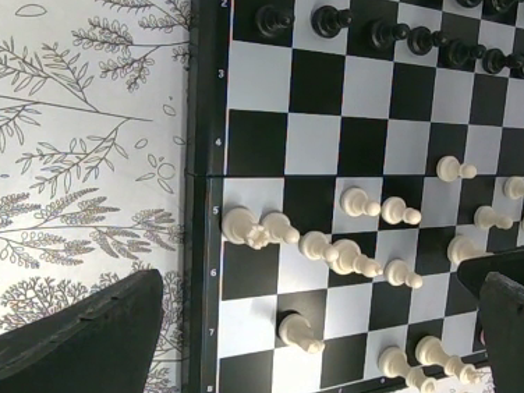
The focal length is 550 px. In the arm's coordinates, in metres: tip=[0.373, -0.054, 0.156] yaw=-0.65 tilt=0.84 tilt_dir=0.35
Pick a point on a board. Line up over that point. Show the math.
Board: at (301, 117)
Going straight down, the gripper lands at: (167, 203)
Gap right in the image ≈ 0.065 m
Gap up in the image ≈ 0.043 m
Image right, in the arm's axes = (cos(yaw), sin(yaw)) = (cos(-0.65), sin(-0.65)) = (0.796, -0.605)
Image up, in the arm's axes = (-sin(yaw), cos(yaw)) = (0.605, 0.796)
Move = gap right × image right + gap up × image up = 0.065 × (0.796, -0.605) + 0.043 × (0.605, 0.796) = (0.078, -0.005) m
New position = tip + move = (0.373, -0.054) + (0.078, -0.005) = (0.451, -0.059) m
Distance to move = √(0.078² + (-0.005)²) = 0.078 m
Lined up before moving (within 0.02 m)? 0.078 ≥ 0.02, so no
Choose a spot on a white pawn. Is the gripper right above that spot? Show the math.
White pawn: at (392, 361)
Going straight down, the gripper lands at: (167, 203)
Gap right in the image ≈ 0.128 m
Gap up in the image ≈ -0.105 m
Image right, in the arm's axes = (cos(yaw), sin(yaw)) = (cos(-0.65), sin(-0.65)) = (0.796, -0.605)
Image up, in the arm's axes = (-sin(yaw), cos(yaw)) = (0.605, 0.796)
Move = gap right × image right + gap up × image up = 0.128 × (0.796, -0.605) + (-0.105) × (0.605, 0.796) = (0.038, -0.161) m
New position = tip + move = (0.373, -0.054) + (0.038, -0.161) = (0.411, -0.215) m
Distance to move = √(0.038² + (-0.161)²) = 0.165 m
Lined up (within 0.02 m)? 0.165 ≥ 0.02, so no
